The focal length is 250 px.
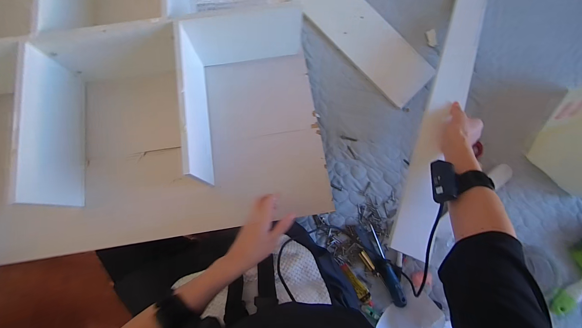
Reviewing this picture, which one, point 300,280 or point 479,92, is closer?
point 300,280

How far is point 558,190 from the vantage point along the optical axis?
62.2cm

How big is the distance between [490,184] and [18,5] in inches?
42.47

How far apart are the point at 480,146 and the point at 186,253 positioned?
775 mm

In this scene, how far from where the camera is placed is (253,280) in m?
0.471

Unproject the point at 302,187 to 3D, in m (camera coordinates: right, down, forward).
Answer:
(0.024, 0.050, 0.537)

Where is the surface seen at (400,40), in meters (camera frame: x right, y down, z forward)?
(0.279, -0.316, 0.641)

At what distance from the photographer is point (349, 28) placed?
0.654 m

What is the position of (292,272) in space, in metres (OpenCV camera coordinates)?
(0.003, 0.207, 0.477)

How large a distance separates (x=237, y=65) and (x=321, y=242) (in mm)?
482

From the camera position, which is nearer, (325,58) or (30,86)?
(30,86)

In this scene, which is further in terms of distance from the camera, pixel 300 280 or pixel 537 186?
pixel 537 186

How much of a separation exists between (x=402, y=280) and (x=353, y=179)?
262 millimetres

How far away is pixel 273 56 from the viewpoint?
0.634 meters

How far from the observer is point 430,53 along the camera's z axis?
0.655 meters

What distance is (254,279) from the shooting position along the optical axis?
0.472 meters

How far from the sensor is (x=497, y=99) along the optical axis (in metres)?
0.640

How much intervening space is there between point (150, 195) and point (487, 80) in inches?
34.42

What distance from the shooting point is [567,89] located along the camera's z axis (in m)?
0.636

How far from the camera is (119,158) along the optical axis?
1.765 ft

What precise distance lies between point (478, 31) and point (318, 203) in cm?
56.9
